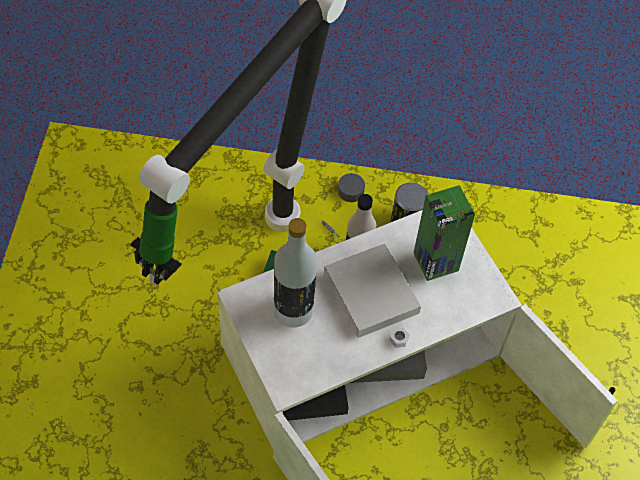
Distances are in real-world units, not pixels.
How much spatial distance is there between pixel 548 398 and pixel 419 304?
1.201 feet

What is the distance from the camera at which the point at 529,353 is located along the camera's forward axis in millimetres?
2293

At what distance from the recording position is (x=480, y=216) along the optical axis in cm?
259.6

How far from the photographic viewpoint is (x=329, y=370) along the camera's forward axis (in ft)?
7.015

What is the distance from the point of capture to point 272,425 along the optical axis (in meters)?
2.189

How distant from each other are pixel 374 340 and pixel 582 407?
43.0 cm

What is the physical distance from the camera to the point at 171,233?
2.053 meters

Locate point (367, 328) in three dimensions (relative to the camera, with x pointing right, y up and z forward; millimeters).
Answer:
(89, -166, 2157)

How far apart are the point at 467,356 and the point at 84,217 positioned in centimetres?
89.1

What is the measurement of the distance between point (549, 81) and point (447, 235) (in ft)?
6.345

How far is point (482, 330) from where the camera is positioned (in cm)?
243.0

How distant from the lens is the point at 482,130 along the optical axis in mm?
3775

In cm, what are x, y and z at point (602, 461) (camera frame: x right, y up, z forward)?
(56.4, -44.2, 230.0)

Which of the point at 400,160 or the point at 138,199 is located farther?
the point at 400,160

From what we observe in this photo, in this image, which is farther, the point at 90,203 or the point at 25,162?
the point at 25,162

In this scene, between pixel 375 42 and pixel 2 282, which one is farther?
pixel 375 42

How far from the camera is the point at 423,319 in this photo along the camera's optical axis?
2203 millimetres
